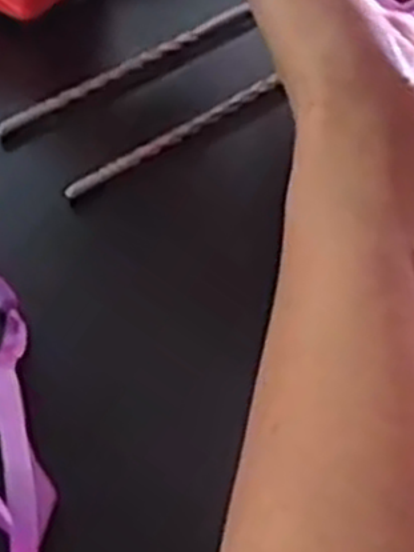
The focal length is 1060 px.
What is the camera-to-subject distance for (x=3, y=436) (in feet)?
1.079

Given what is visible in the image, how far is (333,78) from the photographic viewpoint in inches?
12.86

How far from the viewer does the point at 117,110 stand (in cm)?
55.0

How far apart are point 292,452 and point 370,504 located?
2.5cm

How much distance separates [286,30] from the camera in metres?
0.337

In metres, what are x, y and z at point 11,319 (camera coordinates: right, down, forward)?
(-0.068, 0.015, 0.368)

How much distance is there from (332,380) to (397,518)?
0.040 m

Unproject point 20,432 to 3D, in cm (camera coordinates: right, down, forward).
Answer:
(-5.8, 4.9, 32.8)

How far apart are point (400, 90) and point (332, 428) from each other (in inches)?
4.70

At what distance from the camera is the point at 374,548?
0.253 metres

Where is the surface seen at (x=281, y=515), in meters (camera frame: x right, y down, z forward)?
(0.019, 0.060, 0.262)

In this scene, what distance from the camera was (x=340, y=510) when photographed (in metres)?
0.260

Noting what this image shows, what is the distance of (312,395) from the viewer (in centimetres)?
28.1

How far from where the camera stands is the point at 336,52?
12.97 inches

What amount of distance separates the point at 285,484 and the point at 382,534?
0.027 metres

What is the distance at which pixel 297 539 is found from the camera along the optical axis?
0.256m
